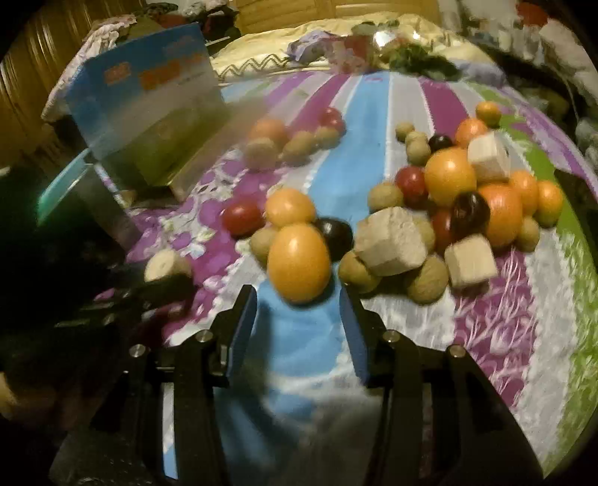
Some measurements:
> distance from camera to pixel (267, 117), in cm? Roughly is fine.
31
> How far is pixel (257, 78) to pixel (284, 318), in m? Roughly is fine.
0.68
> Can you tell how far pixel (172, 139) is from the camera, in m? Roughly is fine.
0.21
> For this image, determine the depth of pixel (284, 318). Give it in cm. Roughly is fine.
12
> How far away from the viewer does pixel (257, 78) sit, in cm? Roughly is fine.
56
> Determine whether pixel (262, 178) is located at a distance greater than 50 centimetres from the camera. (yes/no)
no
